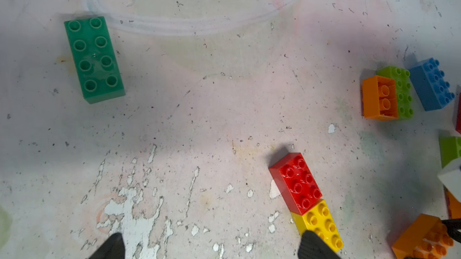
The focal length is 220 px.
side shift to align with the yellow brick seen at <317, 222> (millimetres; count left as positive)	-104
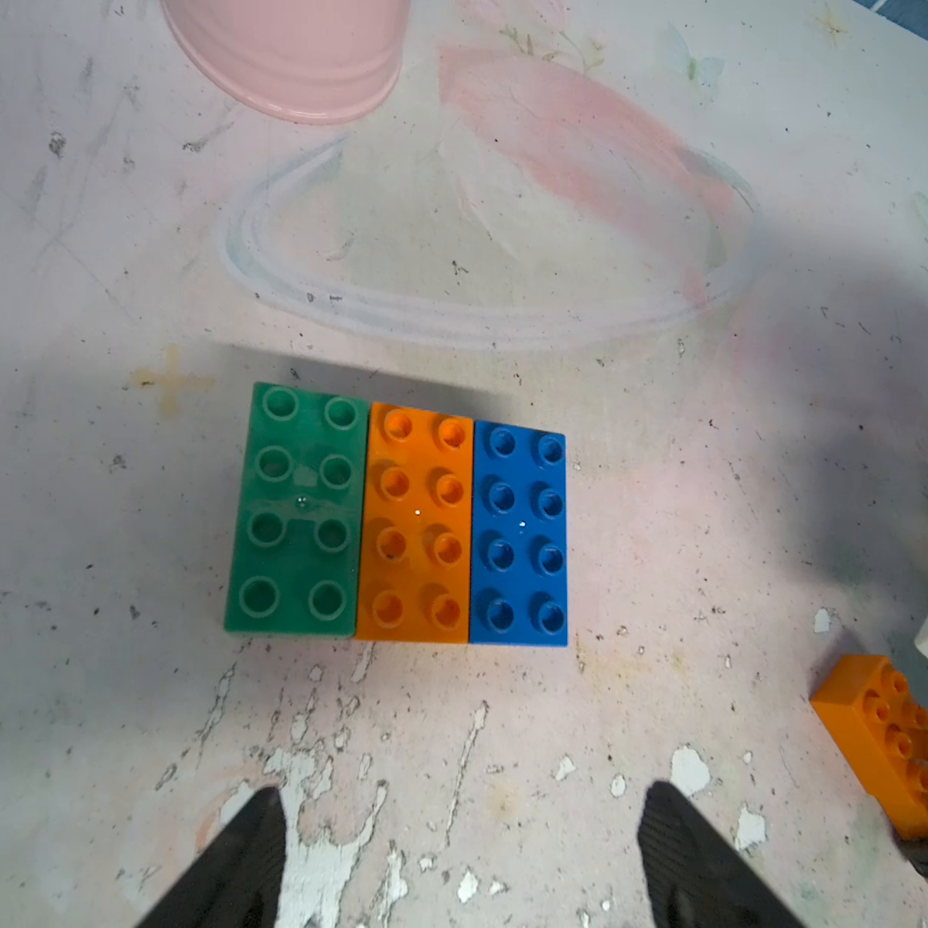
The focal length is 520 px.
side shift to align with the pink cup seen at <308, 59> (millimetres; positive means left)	56
